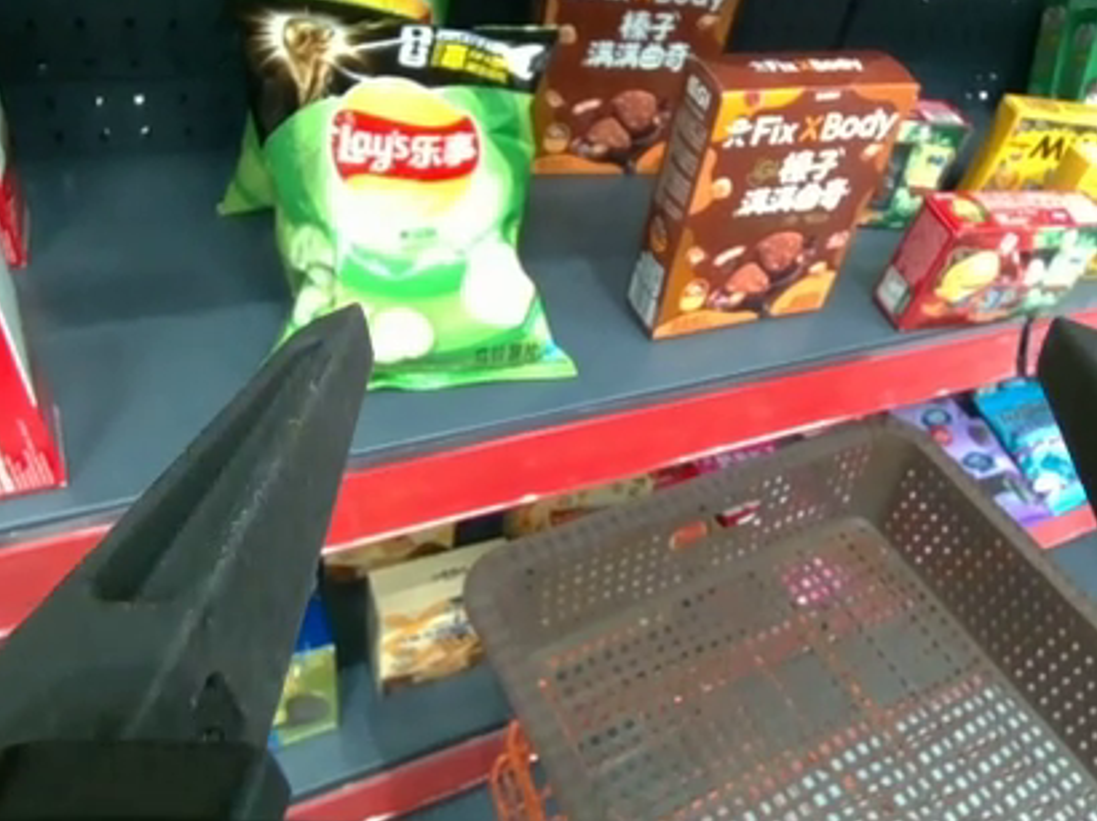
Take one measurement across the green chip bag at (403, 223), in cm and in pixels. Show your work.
True size ≈ 19.4 cm
Endpoints: (392, 21), (413, 390)
Size in pixels = sqrt((413 - 392)^2 + (390 - 21)^2) = 370 px
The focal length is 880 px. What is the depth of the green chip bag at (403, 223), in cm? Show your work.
Distance from the camera = focal length * true size / size in pixels = 880 * 19.4 / 370 = 46.1 cm
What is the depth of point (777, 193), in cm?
50.6
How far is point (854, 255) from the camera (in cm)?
68.1
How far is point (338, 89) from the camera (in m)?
0.444
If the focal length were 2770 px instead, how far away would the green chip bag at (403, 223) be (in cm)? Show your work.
Distance from the camera = focal length * true size / size in pixels = 2770 * 19.4 / 370 = 145.2 cm
